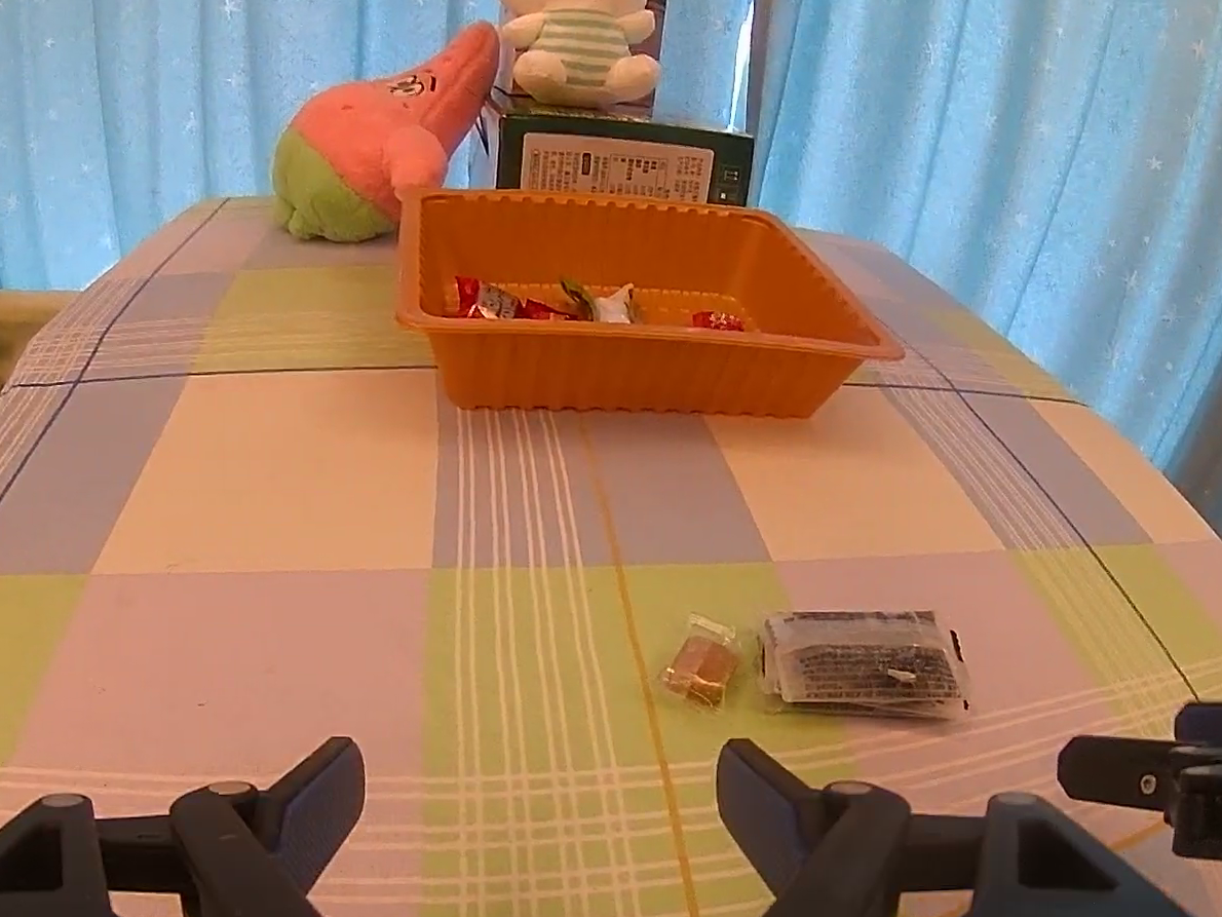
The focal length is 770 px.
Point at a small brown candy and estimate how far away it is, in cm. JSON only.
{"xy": [701, 662], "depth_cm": 26.2}
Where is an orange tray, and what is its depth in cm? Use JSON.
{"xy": [646, 384], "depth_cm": 39.1}
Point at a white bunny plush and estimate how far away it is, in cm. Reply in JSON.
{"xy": [579, 14], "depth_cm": 47.5}
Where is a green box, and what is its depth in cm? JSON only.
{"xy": [623, 161], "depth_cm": 52.7}
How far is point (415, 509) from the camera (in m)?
0.332
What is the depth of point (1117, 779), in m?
0.162
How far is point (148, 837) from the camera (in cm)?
8.3
